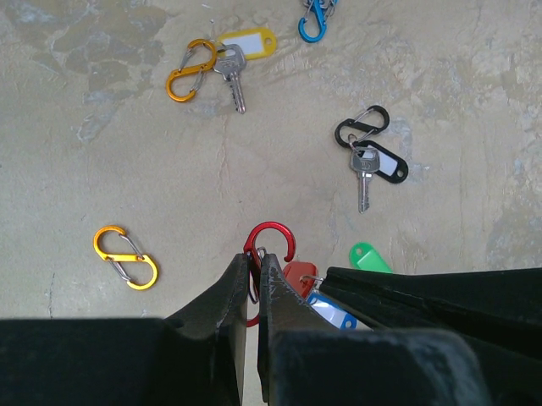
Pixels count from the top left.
Query: If a plate must go to the right of both the key tag at pixel column 257, row 42 and the black-tagged key at pixel column 394, row 168 in the image, which one must it go beside, the key tag at pixel column 257, row 42 or the black-tagged key at pixel column 394, row 168?
Result: The black-tagged key.
Query: If the black-tagged key at pixel column 394, row 168 were knocked straight sideways toward the farther of the photo's left and right edges, which edge would it head for, right or left?
Result: Left.
Query: Reading the picture like a line of English text, which of the blue clip at pixel column 318, row 12 or the orange clip at pixel column 206, row 67 would you reach first?
Result: The orange clip.
Query: If a scanner read the photo column by column starting from the right, which would it reach first: the orange clip at pixel column 206, row 67 or the blue clip at pixel column 318, row 12?
Result: The blue clip.
